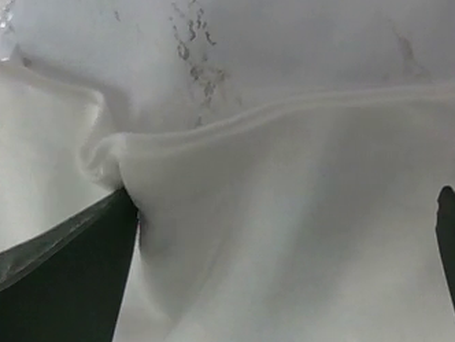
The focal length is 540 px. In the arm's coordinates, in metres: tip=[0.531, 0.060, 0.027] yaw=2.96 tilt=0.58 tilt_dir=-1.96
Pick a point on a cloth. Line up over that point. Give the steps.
Cloth: pixel (287, 328)
Spot straight below the gripper: (281, 192)
Offset right in the picture ≈ 0.002 m
Offset up in the picture ≈ -0.049 m
Picture right, in the arm's axes = (cos(yaw), sin(yaw)) = (cos(2.96), sin(2.96)) = (-0.984, 0.181)
Picture up, in the arm's axes = (-sin(yaw), cos(yaw)) = (-0.181, -0.984)
Move = offset right × picture right + offset up × picture up = 0.002 × (-0.984, 0.181) + (-0.049) × (-0.181, -0.984) = (0.007, 0.049) m
Goal = tip + move = (0.531, 0.060) + (0.007, 0.049) = (0.538, 0.109) m
Distance to move = √(0.007² + 0.049²) = 0.049 m
Lined up to begin with (within 0.02 m)? 0.049 ≥ 0.02, so no
